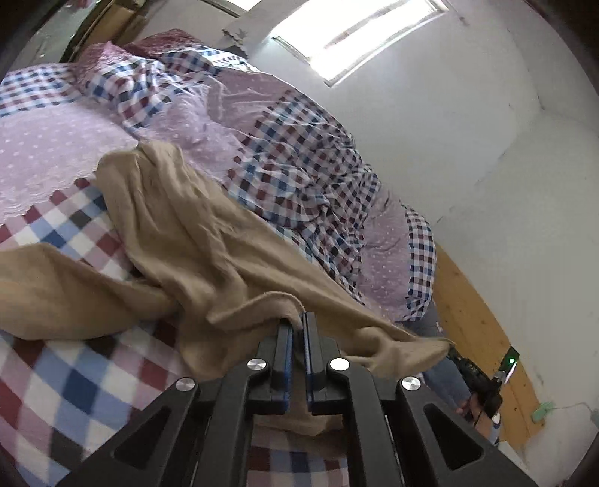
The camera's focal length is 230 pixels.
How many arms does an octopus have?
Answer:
An octopus has eight arms.
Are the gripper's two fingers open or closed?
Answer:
The gripper is nearly closed, with only a narrow gap between its fingers.
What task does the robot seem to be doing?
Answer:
Handling a beige cloth
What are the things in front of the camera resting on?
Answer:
They are resting on a bed with checked bedding.
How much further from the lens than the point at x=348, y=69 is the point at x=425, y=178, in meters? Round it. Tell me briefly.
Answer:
0.37m more distance.
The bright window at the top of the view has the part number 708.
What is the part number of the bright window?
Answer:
The window's part number is 708.
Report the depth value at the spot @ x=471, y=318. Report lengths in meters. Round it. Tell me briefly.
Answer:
About 0.89m.
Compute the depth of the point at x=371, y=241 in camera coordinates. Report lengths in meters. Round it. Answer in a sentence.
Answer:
That's 0.84m.
